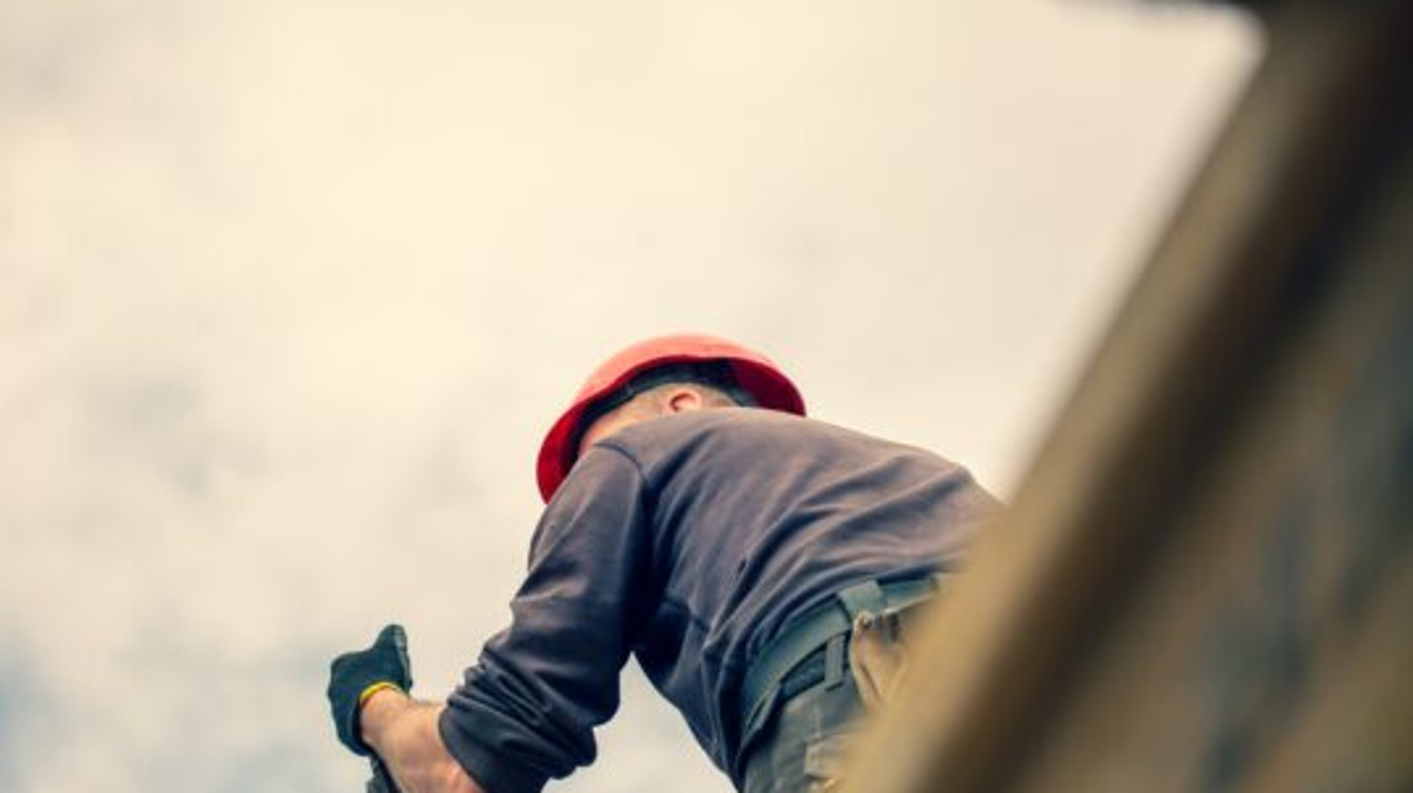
Q: Could you estimate how far the red hard hat @ 652,358 is from the camera?
A: around 3.09 meters
